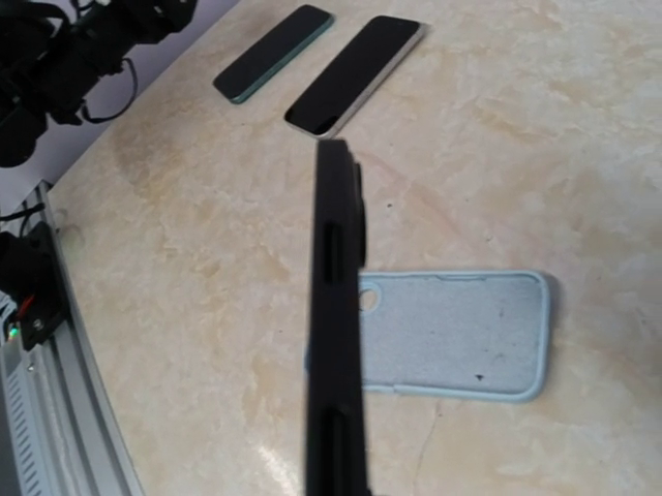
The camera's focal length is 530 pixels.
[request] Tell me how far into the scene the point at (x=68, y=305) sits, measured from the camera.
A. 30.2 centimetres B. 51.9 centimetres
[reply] B.
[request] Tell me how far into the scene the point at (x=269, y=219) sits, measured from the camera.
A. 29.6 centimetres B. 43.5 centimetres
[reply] B.
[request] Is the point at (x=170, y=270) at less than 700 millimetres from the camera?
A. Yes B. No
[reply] A.
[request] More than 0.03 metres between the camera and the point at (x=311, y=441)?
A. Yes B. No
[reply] A.
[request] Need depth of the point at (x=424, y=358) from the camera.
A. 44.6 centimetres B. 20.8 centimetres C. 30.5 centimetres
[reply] C.
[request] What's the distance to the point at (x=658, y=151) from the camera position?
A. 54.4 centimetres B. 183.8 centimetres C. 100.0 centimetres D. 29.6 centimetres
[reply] D.
